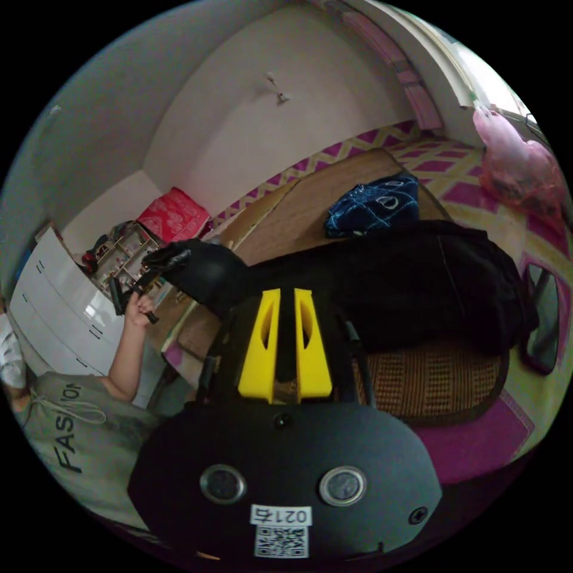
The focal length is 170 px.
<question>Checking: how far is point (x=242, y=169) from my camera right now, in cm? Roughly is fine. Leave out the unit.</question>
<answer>202</answer>
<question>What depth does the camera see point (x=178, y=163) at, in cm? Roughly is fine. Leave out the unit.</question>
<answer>207</answer>
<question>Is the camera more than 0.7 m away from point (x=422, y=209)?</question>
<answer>No.</answer>
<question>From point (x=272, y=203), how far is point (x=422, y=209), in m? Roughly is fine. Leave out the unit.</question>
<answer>1.36</answer>
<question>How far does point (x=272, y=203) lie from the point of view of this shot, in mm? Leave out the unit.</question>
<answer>1480</answer>
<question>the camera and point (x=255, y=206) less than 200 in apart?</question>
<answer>Yes.</answer>
